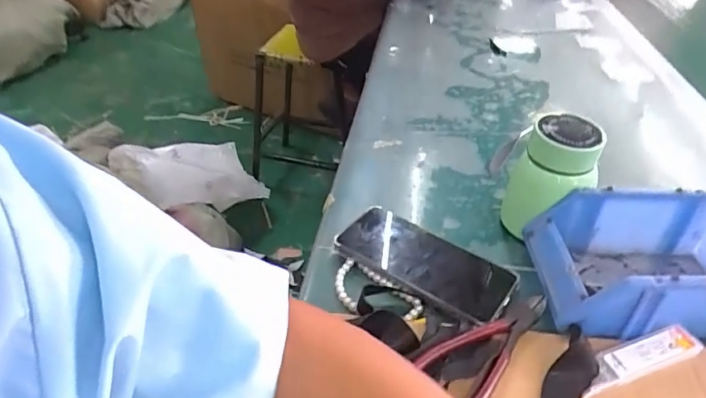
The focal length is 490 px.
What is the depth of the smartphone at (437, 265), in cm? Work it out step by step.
Edge pixels: (347, 227), (505, 306)
Real span across the line of sight ~ 16.4 cm
Span in pixels = sqrt((505 - 347)**2 + (306 - 227)**2) = 177 px
Depth = focal length * real span / span in pixels = 490 * 16.4 / 177 = 45.4 cm
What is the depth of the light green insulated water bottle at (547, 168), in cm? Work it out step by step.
Edge pixels: (582, 116), (519, 238)
Real span across the line of sight ~ 13.4 cm
Span in pixels = sqrt((582 - 519)**2 + (238 - 116)**2) = 137 px
Depth = focal length * real span / span in pixels = 490 * 13.4 / 137 = 47.9 cm
